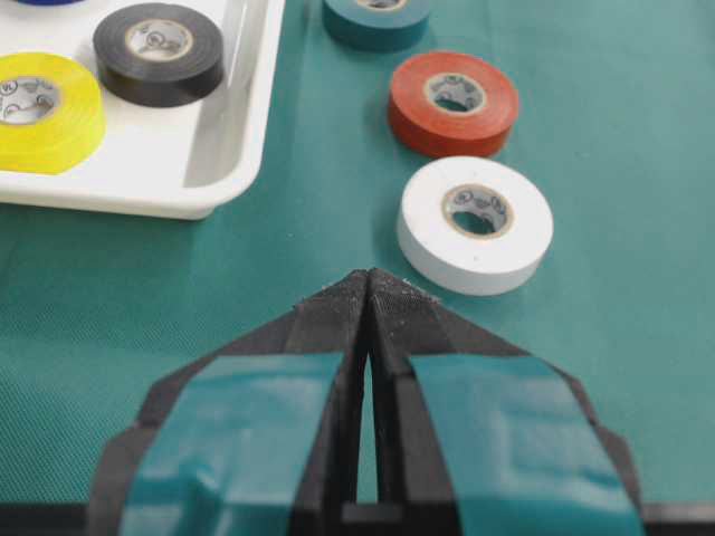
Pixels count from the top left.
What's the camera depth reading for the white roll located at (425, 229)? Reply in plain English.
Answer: The distance between the lens and the white roll located at (425, 229) is 26.5 cm.
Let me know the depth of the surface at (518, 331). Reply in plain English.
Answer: Seen from the camera, the surface at (518, 331) lies at a depth of 26.6 cm.
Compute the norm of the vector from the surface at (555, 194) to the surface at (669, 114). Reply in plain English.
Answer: The actual distance between the surface at (555, 194) and the surface at (669, 114) is close to 9.9 cm.
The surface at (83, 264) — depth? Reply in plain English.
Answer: The depth at the surface at (83, 264) is 26.0 cm.
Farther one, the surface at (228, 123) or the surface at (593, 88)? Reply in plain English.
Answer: Between the surface at (228, 123) and the surface at (593, 88), the more distant from the lens is the surface at (593, 88).
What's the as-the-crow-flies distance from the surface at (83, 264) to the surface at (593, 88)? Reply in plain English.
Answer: As the crow flies, the surface at (83, 264) to the surface at (593, 88) is 26.7 cm.
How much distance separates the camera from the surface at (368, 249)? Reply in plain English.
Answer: The photo places the surface at (368, 249) at a depth of 28.1 cm.
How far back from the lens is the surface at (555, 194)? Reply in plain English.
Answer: From where the picture was taken, the surface at (555, 194) is about 31.5 cm away.
